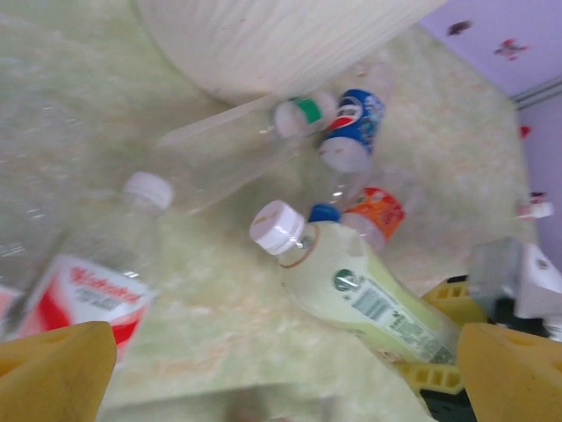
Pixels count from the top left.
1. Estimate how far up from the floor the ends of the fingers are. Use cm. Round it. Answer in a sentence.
The tool tip's height over the floor is 20 centimeters.
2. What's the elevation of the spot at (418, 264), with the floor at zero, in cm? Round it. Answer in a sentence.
Relative to the floor, the height of the spot at (418, 264) is 0 centimeters.
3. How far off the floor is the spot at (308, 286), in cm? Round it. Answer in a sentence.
Measured up from the floor, the spot at (308, 286) is at 12 centimeters.
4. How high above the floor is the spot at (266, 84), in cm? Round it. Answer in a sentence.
Measured up from the floor, the spot at (266, 84) is at 5 centimeters.
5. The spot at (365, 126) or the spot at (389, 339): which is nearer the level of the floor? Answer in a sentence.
Of the spot at (365, 126) and the spot at (389, 339), the spot at (365, 126) is lower.
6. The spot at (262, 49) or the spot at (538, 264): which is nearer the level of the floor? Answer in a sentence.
Of the spot at (262, 49) and the spot at (538, 264), the spot at (262, 49) is lower.
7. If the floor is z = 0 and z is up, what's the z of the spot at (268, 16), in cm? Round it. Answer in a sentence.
Measured up from the floor, the spot at (268, 16) is at 12 centimeters.
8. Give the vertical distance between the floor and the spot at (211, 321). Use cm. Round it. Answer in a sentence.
Relative to the floor, the height of the spot at (211, 321) is 0 centimeters.
